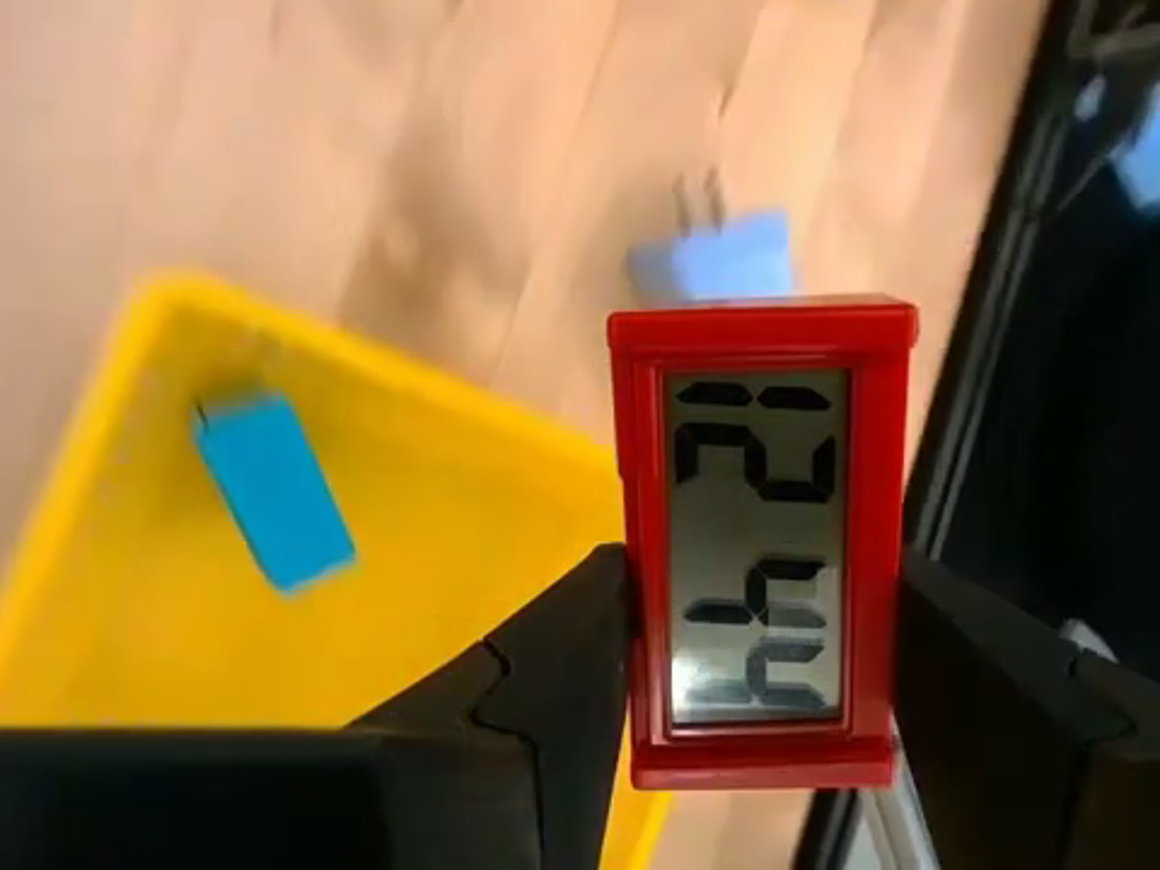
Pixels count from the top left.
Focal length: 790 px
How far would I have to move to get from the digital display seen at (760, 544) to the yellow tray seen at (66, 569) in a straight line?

0.177 meters

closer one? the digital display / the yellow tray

The digital display

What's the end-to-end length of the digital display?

0.059 meters

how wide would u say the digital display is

0.032 meters

